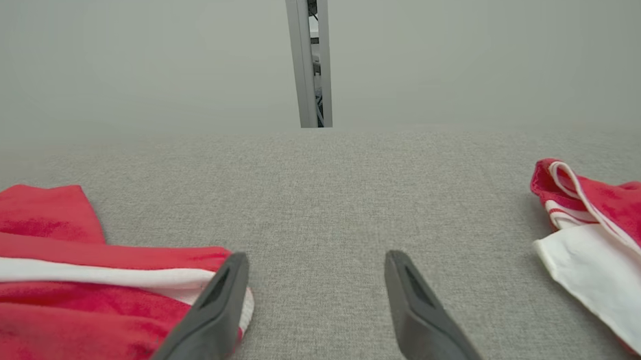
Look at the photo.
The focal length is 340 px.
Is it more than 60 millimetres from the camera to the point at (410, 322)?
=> Yes.
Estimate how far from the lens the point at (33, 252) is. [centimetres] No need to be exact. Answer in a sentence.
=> Along the camera's viewing axis, the point at (33, 252) is 16 centimetres out.
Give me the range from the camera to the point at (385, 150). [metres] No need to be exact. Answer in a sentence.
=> The point at (385, 150) appears at a camera distance of 0.33 metres.
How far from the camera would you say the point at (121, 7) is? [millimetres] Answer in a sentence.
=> In camera coordinates, the point at (121, 7) has a depth of 614 millimetres.
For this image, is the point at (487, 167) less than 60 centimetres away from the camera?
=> Yes.
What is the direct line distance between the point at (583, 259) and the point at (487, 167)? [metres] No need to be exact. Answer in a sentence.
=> The distance separating the point at (583, 259) and the point at (487, 167) is roughly 0.13 metres.
